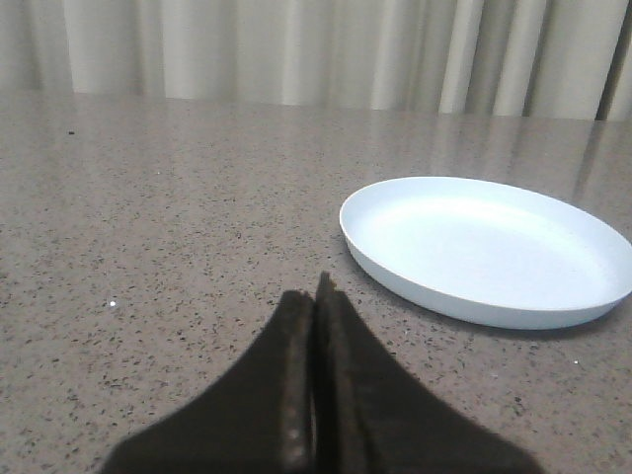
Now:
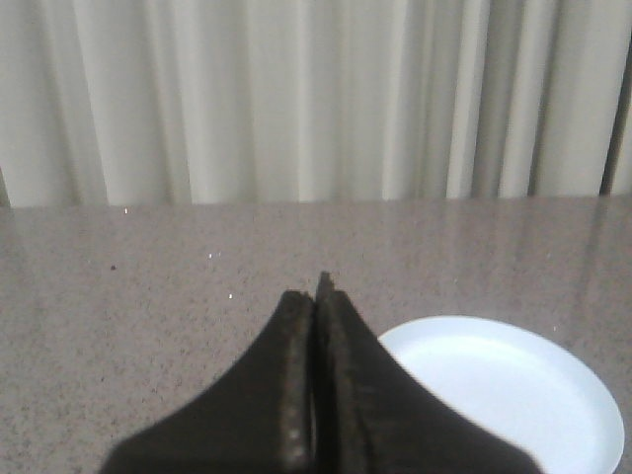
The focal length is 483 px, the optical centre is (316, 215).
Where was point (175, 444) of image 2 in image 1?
on the gripper
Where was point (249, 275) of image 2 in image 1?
[224, 149]
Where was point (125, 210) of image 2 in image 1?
[91, 98]
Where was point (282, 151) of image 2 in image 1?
[268, 47]
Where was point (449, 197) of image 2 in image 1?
[442, 110]
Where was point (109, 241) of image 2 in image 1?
[70, 117]
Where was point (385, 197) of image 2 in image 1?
[375, 106]
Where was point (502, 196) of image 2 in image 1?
[497, 113]
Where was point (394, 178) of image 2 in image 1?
[385, 87]
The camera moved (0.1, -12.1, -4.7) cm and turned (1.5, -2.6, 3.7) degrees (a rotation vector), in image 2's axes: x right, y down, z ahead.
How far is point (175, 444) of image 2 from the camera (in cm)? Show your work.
In image 1: it moves with the camera, so can't triangulate
Estimated depth ≈ 5.8 cm
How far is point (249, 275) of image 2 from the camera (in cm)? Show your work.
In image 1: (224, 149)
Lens distortion: small
Corrected for the turn = (224, 149) rotated by (-1.5, 2.6, -3.7) degrees = (243, 168)
Parallax in y = 168 - 275 = -107 px
Pixels from centre = 168 - 215 = -47 px
Depth = (focal length * move down - pixels from centre * move ahead) / parallax = (483 * (-12.1) - (-47) * (-4.7)) / (-107) = (-5844.3 - 220.9) / (-107) = -6065.2 / (-107) = 56.7 cm
